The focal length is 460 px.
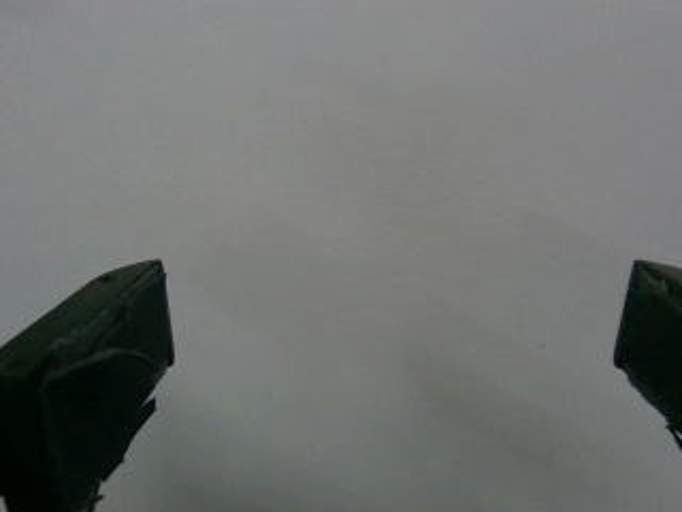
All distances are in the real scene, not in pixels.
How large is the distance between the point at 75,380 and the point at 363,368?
0.349 ft

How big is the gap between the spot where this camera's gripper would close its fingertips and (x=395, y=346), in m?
0.054

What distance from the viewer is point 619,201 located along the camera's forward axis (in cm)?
16.8

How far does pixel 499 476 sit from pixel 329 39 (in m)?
0.193

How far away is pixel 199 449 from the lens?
0.154 meters

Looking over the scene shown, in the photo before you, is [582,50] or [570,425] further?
[582,50]

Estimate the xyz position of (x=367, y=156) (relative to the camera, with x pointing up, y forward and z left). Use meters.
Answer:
(0.040, 0.188, -0.011)

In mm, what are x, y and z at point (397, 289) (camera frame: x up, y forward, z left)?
(-12, 167, -20)

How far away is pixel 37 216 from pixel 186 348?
0.305ft

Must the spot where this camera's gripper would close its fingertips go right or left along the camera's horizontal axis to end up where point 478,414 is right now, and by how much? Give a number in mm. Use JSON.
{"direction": "right", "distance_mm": 34}

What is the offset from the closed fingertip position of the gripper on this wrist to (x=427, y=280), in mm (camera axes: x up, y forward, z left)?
(-2, 54, -20)

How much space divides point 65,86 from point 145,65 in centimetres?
4.1

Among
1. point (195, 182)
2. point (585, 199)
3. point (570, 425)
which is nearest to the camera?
point (570, 425)

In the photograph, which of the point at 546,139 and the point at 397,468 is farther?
the point at 546,139

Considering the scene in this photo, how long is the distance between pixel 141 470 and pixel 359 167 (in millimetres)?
134

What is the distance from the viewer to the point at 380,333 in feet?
0.529

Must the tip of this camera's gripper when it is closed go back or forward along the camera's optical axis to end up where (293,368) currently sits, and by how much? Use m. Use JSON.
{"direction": "forward", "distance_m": 0.048}

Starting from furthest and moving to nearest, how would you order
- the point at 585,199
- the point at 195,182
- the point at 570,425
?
the point at 195,182 > the point at 585,199 > the point at 570,425

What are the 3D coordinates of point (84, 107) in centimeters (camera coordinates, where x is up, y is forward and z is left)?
(6.9, 21.8, 12.0)

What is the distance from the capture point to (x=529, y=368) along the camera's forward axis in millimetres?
151

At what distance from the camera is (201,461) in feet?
0.500

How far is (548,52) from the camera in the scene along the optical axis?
198 millimetres

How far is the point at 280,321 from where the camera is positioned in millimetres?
167

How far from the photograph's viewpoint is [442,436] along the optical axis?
14.7cm

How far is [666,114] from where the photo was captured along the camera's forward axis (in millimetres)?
179

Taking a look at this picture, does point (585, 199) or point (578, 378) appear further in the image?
point (585, 199)

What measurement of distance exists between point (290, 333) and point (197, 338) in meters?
0.035
